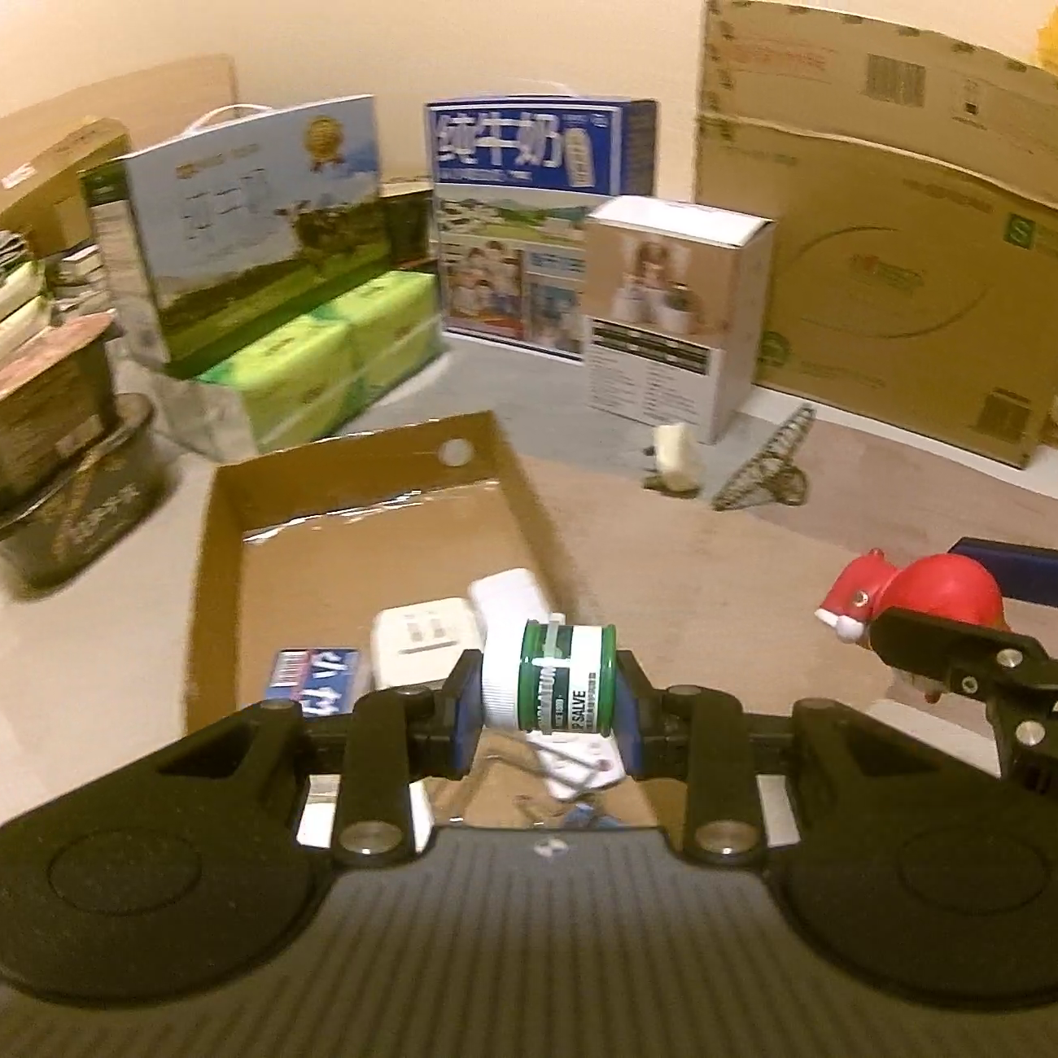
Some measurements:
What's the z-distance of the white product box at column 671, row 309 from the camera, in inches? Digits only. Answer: 18.2
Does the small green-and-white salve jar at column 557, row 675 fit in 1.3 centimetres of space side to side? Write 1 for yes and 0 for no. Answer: 0
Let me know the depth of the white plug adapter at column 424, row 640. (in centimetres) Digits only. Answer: 32.4
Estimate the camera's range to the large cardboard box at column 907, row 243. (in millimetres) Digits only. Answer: 435
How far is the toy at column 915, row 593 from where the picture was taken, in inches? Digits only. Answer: 6.4
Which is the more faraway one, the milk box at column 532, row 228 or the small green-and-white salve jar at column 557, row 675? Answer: milk box
